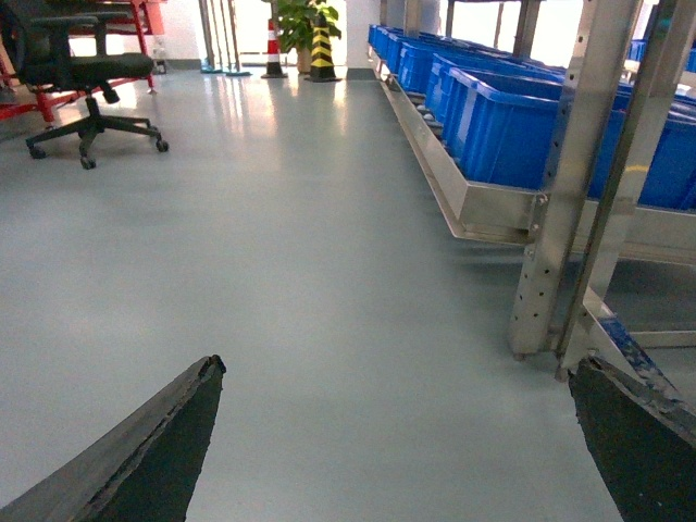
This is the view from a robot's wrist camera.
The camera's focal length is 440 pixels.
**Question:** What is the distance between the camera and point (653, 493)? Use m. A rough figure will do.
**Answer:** Maybe 0.07 m.

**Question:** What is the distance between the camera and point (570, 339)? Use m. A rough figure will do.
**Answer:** Maybe 0.81 m.

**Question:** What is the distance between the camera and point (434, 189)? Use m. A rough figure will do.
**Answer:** Maybe 0.99 m.

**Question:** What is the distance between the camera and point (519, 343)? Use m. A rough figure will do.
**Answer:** Maybe 0.88 m.

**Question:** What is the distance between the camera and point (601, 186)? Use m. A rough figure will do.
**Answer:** Maybe 0.82 m.

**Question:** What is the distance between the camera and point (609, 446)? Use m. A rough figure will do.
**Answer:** Maybe 0.09 m.

